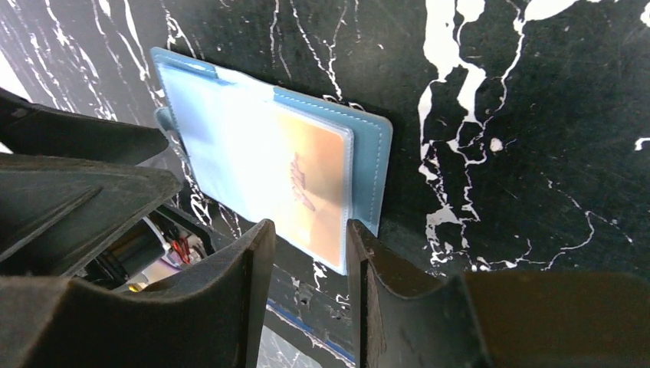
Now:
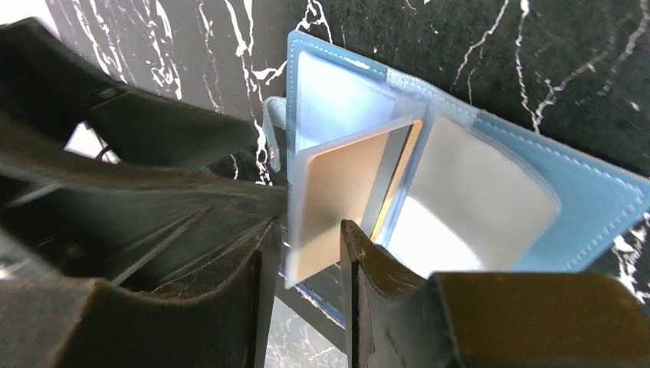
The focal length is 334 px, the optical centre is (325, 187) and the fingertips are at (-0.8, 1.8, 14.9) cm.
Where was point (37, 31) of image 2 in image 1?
out of view
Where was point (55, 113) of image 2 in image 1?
out of view
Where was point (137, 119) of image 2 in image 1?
[49, 133]
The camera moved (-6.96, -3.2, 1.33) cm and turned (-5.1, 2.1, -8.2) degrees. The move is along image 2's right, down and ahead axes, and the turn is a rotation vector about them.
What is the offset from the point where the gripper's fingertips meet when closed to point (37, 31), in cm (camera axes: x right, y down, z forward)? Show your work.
Same point in image 1: out of view, so can't triangulate
Estimated depth ~ 14.9 cm
Right of the camera ~ -13.0 cm
Down from the camera ~ -7.1 cm
Offset = (right, down, depth) - fingertips = (-13.0, -7.1, 14.9) - (-0.8, 1.8, 14.9) = (-12.2, -8.9, 0.0) cm
Between the fingers? no
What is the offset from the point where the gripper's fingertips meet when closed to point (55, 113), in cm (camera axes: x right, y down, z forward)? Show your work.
Same point in image 1: out of view, so can't triangulate
Estimated depth ~ 15.3 cm
Right of the camera ~ -12.6 cm
Down from the camera ~ -3.4 cm
Offset = (right, down, depth) - fingertips = (-12.6, -3.4, 15.3) - (-0.8, 1.8, 14.9) = (-11.8, -5.2, 0.4) cm
Between the fingers? no
